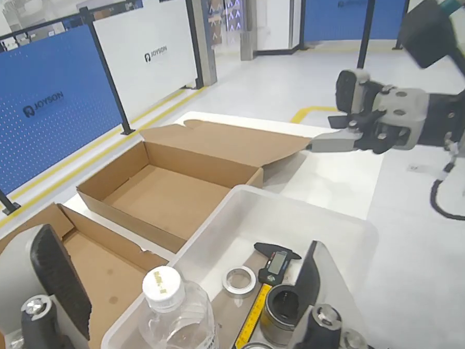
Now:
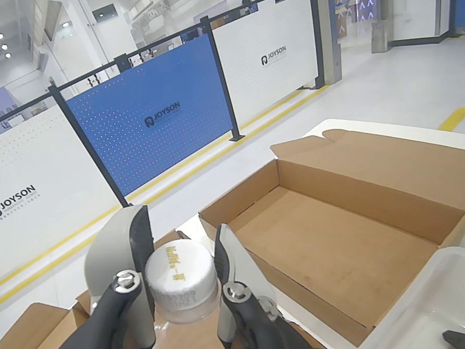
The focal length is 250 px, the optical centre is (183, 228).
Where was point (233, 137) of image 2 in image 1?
[124, 131]
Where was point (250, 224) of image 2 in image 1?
[126, 194]
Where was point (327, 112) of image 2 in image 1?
[204, 109]
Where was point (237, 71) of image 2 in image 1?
[123, 66]
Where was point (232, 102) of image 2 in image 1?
[120, 96]
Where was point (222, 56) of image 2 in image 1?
[106, 49]
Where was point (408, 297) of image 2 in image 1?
[212, 216]
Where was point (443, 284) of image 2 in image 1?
[245, 213]
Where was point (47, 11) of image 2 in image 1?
out of view
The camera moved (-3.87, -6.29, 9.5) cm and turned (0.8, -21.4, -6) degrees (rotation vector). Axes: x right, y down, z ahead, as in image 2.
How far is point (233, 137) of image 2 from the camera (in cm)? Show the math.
Same point in image 1: (124, 131)
Lens distortion: small
With the camera's turn undone = (124, 131) rotated by (-0.8, 21.4, 6) degrees = (229, 135)
Parallax in x = 229 - 233 = -4 px, too small to triangulate
Depth by eye: about 276.9 cm
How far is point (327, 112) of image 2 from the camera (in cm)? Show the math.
Same point in image 1: (204, 109)
Lens distortion: too large to triangulate
Depth by eye: about 242.5 cm
